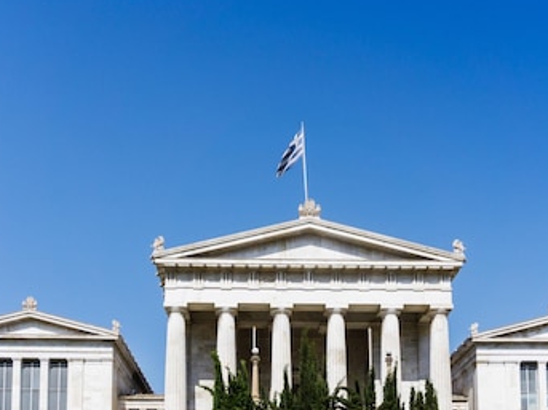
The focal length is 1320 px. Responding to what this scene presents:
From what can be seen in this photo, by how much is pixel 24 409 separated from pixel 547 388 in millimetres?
29578

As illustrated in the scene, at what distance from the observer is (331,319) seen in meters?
70.5

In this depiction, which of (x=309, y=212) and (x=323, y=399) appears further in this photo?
(x=309, y=212)

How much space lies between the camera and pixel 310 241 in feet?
234

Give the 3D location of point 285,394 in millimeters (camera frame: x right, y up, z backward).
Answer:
(407, -6896, -47774)

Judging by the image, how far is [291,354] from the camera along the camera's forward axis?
236 feet

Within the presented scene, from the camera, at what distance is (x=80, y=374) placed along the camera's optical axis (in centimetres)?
7417

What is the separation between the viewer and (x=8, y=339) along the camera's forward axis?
73.9 metres

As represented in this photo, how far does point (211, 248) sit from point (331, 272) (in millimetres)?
6560

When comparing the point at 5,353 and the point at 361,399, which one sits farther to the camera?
the point at 5,353

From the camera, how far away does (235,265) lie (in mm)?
70487

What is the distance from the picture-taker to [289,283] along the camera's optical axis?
7094 cm

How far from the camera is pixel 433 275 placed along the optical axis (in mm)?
71028

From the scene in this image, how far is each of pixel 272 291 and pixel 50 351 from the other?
526 inches

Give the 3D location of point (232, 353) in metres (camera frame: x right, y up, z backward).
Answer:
(-2.18, -7.83, -69.54)

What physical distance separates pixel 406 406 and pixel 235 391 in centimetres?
2141

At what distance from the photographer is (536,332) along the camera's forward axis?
75466 millimetres

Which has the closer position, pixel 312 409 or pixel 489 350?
pixel 312 409

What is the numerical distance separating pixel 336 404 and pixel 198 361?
1053 inches

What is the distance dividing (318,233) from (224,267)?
5372mm

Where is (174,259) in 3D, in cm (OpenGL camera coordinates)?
(-525, -289, -7023)
